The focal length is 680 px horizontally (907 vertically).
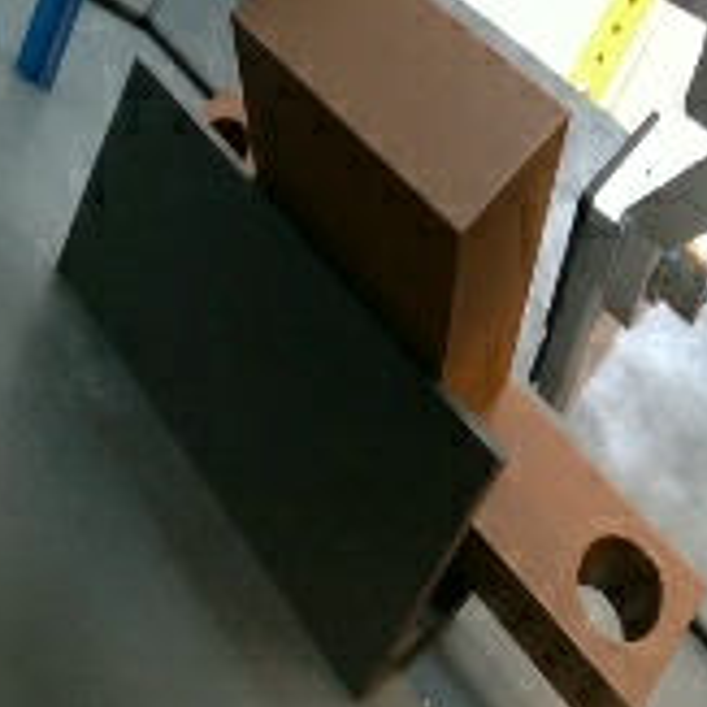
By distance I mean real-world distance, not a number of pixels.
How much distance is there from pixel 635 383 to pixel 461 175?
28.8 centimetres

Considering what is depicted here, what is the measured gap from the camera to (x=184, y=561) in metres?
0.136

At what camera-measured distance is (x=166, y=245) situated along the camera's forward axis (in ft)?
0.541

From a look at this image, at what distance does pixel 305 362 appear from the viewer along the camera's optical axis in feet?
0.476

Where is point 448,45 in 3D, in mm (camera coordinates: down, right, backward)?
(-43, 18, -125)

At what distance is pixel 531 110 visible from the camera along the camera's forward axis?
118 millimetres

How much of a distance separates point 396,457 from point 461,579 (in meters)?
0.053

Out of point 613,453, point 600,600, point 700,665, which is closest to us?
point 600,600

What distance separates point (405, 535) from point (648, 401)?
10.67 inches

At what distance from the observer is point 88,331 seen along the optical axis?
0.564 ft

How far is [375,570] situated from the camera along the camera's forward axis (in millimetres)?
137

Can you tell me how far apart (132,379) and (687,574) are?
137 millimetres

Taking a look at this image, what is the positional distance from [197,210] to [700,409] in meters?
0.302

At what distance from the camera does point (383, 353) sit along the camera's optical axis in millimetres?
136

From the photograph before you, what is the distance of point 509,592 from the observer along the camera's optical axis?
16.0cm

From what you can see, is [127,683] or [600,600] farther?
[600,600]

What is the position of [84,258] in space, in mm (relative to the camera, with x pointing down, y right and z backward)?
(-19, -71, -180)

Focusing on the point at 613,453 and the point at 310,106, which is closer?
the point at 310,106

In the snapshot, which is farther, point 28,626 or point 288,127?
point 288,127

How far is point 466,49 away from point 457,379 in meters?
0.049

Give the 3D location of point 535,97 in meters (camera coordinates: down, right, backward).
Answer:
(-0.034, 0.032, -0.119)

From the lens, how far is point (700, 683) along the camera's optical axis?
0.271 m

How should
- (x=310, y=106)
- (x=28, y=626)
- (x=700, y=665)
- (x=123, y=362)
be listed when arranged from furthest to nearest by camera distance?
1. (x=700, y=665)
2. (x=123, y=362)
3. (x=310, y=106)
4. (x=28, y=626)
